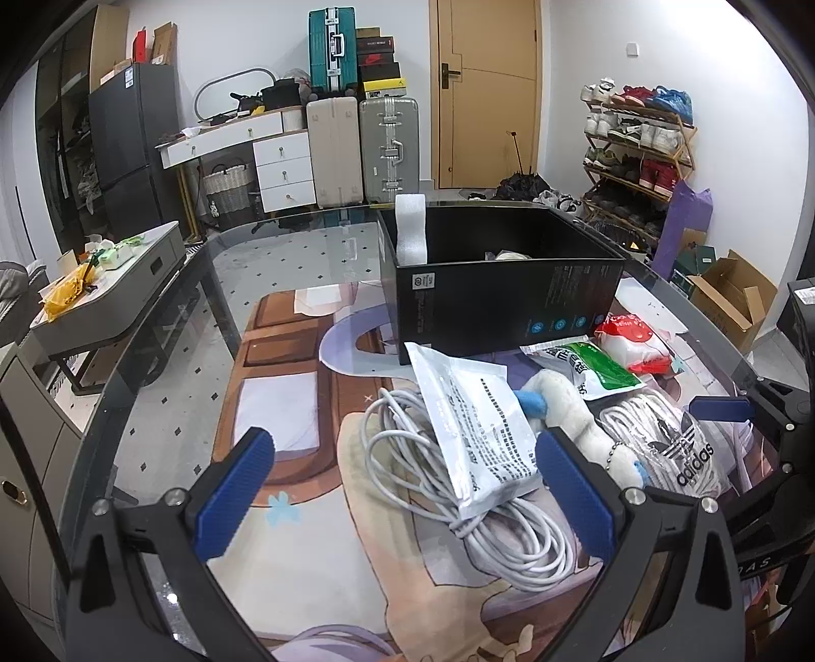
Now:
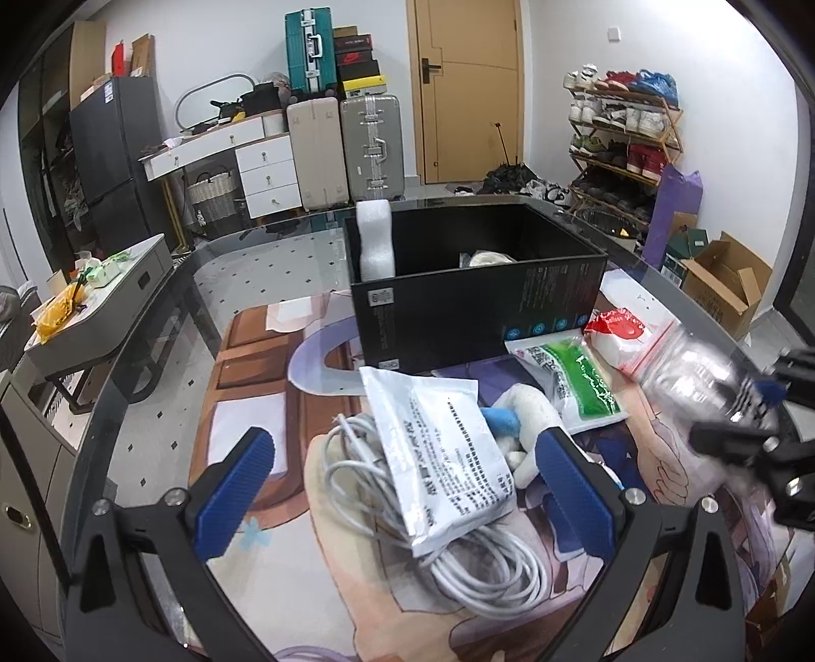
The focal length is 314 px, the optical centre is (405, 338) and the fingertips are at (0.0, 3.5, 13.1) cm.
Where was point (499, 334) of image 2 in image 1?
[525, 327]
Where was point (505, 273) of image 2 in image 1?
[534, 268]
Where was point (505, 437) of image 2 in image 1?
[533, 419]
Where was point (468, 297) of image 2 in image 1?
[499, 288]
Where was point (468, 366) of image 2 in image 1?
[494, 356]
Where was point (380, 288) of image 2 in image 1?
[424, 273]
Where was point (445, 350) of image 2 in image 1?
[475, 337]
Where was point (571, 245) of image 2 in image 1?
[590, 249]
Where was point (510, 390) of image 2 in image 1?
[538, 375]
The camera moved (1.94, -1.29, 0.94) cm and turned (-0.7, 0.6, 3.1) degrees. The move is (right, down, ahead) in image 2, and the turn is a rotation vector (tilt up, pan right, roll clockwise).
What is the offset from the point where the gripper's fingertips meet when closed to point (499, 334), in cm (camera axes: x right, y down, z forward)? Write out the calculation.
In image 1: (525, 327)
Lens distortion: too large to triangulate
Depth ≈ 20.3 cm
Right of the camera ≈ 6.3 cm
Down from the camera ≈ -0.2 cm
Offset = (right, down, depth) − fingertips = (6.3, -0.2, 20.3) − (0.0, 3.5, 13.1) = (6.3, -3.7, 7.2) cm
Between the fingers? no
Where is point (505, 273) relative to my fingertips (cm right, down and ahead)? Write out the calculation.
In image 1: (534, 268)
Lens distortion: too large to triangulate
Depth ≈ 17.2 cm
Right of the camera ≈ 5.7 cm
Down from the camera ≈ -3.8 cm
Offset = (right, down, depth) − fingertips = (5.7, -3.8, 17.2) − (0.0, 3.5, 13.1) = (5.7, -7.3, 4.1) cm
Between the fingers? no
